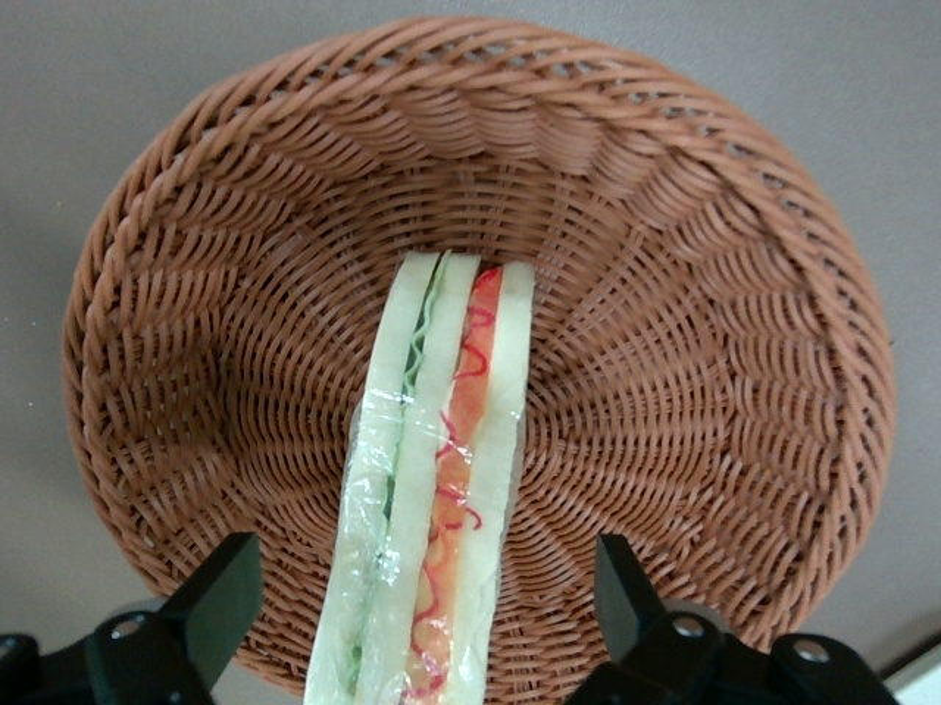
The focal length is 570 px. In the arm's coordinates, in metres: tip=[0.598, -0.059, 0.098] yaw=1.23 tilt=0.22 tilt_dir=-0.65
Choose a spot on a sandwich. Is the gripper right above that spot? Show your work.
Sandwich: at (433, 485)
Where the gripper would land: (432, 542)
Error right in the picture ≈ 0.000 m
Error up in the picture ≈ 0.014 m
Picture right, in the arm's axes = (cos(yaw), sin(yaw)) = (cos(1.23), sin(1.23)) = (0.334, 0.942)
Picture up, in the arm's axes = (-sin(yaw), cos(yaw)) = (-0.942, 0.334)
Move = error right * picture right + error up * picture up = 0.000 * (0.334, 0.942) + 0.014 * (-0.942, 0.334) = (-0.013, 0.005) m
Target = tip + move = (0.598, -0.059) + (-0.013, 0.005) = (0.585, -0.054) m
Distance to move = sqrt((-0.013)^2 + 0.005^2) = 0.014 m
Lined up (within 0.02 m)? 0.014 < 0.02, so yes
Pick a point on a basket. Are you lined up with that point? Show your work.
Basket: at (691, 338)
Where the gripper would land: (432, 542)
Error right in the picture ≈ 0.093 m
Error up in the picture ≈ 0.034 m
Picture right, in the arm's axes = (cos(yaw), sin(yaw)) = (cos(1.23), sin(1.23)) = (0.334, 0.942)
Picture up, in the arm's axes = (-sin(yaw), cos(yaw)) = (-0.942, 0.334)
Move = error right * picture right + error up * picture up = 0.093 * (0.334, 0.942) + 0.034 * (-0.942, 0.334) = (-0.001, 0.099) m
Target = tip + move = (0.598, -0.059) + (-0.001, 0.099) = (0.597, 0.040) m
Distance to move = sqrt((-0.001)^2 + 0.099^2) = 0.099 m
Lined up (within 0.02 m)? 0.099 >= 0.02, so no
